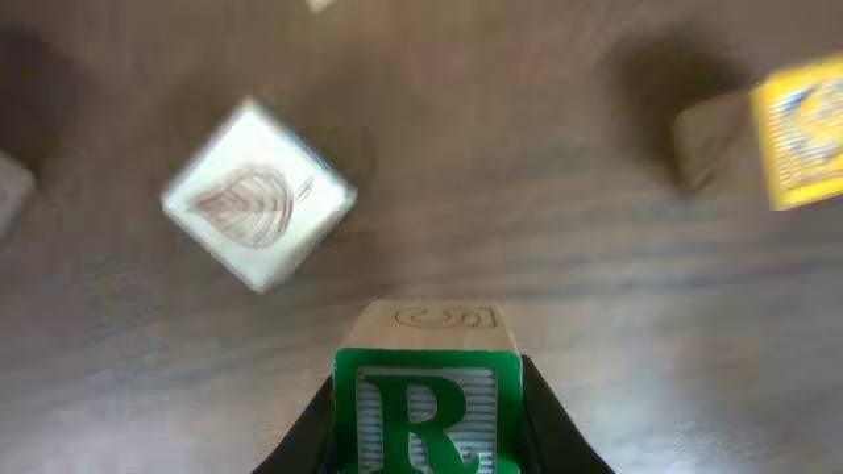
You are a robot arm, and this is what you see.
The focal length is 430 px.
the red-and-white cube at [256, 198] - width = 1.3 in
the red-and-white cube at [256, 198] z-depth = 3.9 in
